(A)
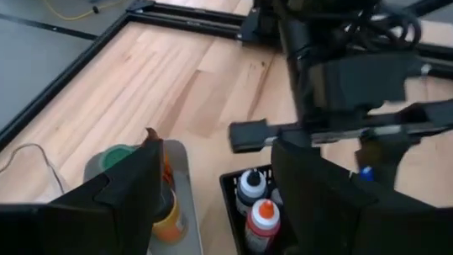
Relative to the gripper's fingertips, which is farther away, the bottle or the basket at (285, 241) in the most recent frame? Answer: The basket.
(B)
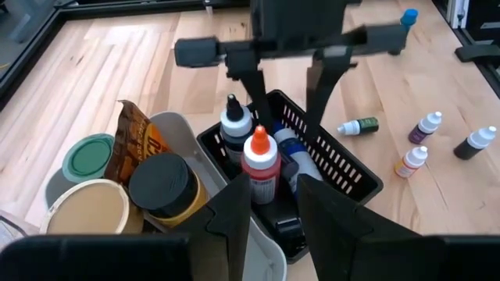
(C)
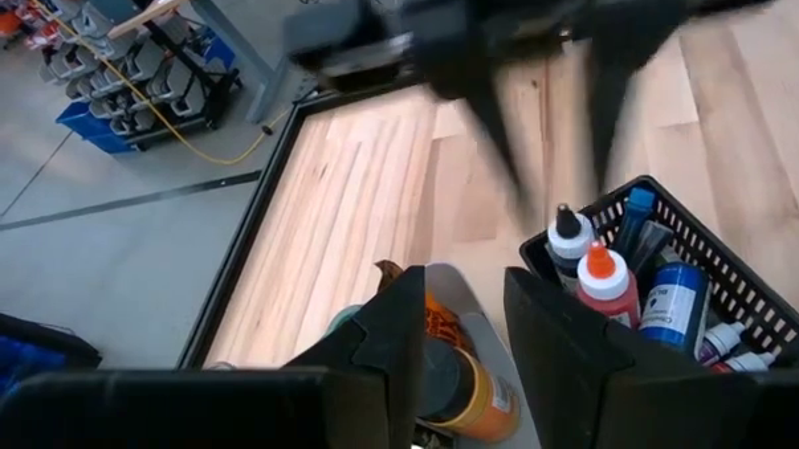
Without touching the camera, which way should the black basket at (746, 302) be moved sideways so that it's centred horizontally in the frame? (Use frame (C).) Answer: Left.
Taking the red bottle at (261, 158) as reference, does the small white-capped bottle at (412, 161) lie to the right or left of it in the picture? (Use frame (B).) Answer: Right.
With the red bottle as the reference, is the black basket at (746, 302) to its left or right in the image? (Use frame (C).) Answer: Right.
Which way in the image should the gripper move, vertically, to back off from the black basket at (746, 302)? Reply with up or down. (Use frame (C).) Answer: Up.
